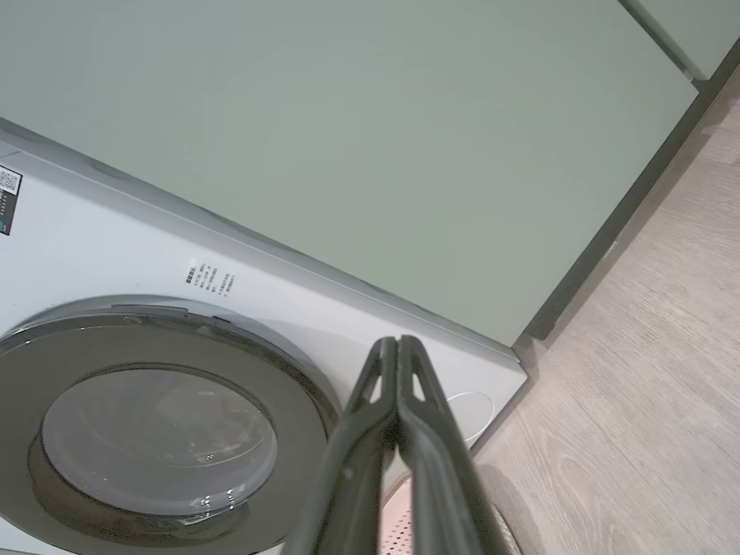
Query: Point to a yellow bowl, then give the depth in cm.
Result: Not in this picture
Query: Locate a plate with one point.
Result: Plate not found
